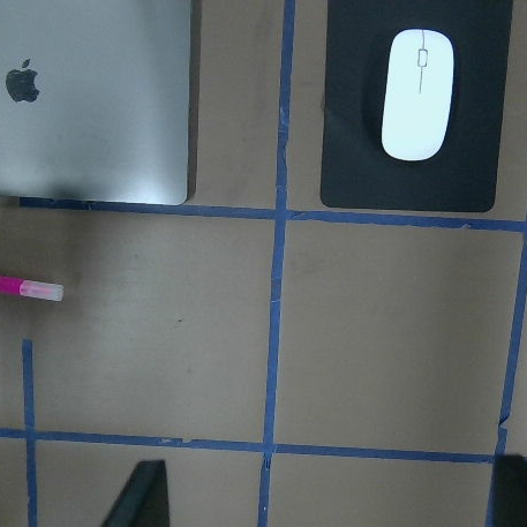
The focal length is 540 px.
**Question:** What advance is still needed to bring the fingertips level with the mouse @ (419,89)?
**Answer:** Estimated 334 mm.

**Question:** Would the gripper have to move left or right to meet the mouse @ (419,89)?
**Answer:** I'd say right.

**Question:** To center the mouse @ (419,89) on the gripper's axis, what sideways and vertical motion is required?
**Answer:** Move the gripper 103 mm right and 187 mm up.

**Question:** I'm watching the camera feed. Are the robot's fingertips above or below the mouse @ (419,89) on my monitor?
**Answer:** The robot's fingertips appear below the mouse @ (419,89) in the image.

